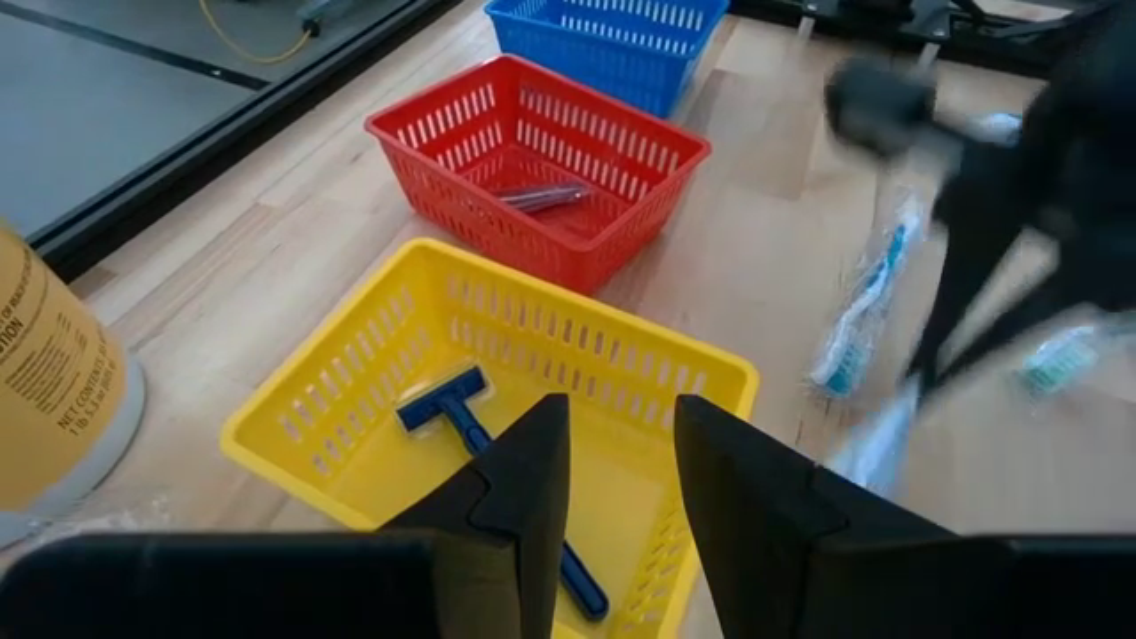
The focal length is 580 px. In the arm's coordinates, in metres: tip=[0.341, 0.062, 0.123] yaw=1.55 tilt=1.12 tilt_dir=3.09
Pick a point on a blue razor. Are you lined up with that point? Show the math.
Blue razor: pixel (465, 418)
Where the gripper would land if lowered vertically: (581, 633)
Gap right in the picture ≈ -0.049 m
Gap up in the picture ≈ 0.075 m
Picture right, in the arm's axes = (cos(yaw), sin(yaw)) = (cos(1.55), sin(1.55)) = (0.021, 1.000)
Picture up, in the arm's axes = (-sin(yaw), cos(yaw)) = (-1.000, 0.021)
Move = gap right * picture right + gap up * picture up = -0.049 * (0.021, 1.000) + 0.075 * (-1.000, 0.021) = (-0.076, -0.047) m
Target = tip + move = (0.341, 0.062) + (-0.076, -0.047) = (0.265, 0.015) m
Distance to move = sqrt((-0.076)^2 + (-0.047)^2) = 0.089 m
Lined up (within 0.02 m)? 0.089 >= 0.02, so no
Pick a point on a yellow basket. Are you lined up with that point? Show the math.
Yellow basket: pixel (355, 384)
Where the gripper would land if lowered vertically: (581, 633)
Gap right in the picture ≈ -0.093 m
Gap up in the picture ≈ 0.081 m
Picture right, in the arm's axes = (cos(yaw), sin(yaw)) = (cos(1.55), sin(1.55)) = (0.021, 1.000)
Picture up, in the arm's axes = (-sin(yaw), cos(yaw)) = (-1.000, 0.021)
Move = gap right * picture right + gap up * picture up = -0.093 * (0.021, 1.000) + 0.081 * (-1.000, 0.021) = (-0.083, -0.091) m
Target = tip + move = (0.341, 0.062) + (-0.083, -0.091) = (0.258, -0.029) m
Distance to move = sqrt((-0.083)^2 + (-0.091)^2) = 0.123 m
Lined up (within 0.02 m)? 0.123 >= 0.02, so no
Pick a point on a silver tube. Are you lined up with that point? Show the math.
Silver tube: pixel (538, 196)
Where the gripper would land if lowered vertically: (581, 633)
Gap right in the picture ≈ -0.025 m
Gap up in the picture ≈ 0.231 m
Picture right, in the arm's axes = (cos(yaw), sin(yaw)) = (cos(1.55), sin(1.55)) = (0.021, 1.000)
Picture up, in the arm's axes = (-sin(yaw), cos(yaw)) = (-1.000, 0.021)
Move = gap right * picture right + gap up * picture up = -0.025 * (0.021, 1.000) + 0.231 * (-1.000, 0.021) = (-0.232, -0.020) m
Target = tip + move = (0.341, 0.062) + (-0.232, -0.020) = (0.109, 0.042) m
Distance to move = sqrt((-0.232)^2 + (-0.020)^2) = 0.233 m
Lined up (within 0.02 m)? 0.233 >= 0.02, so no
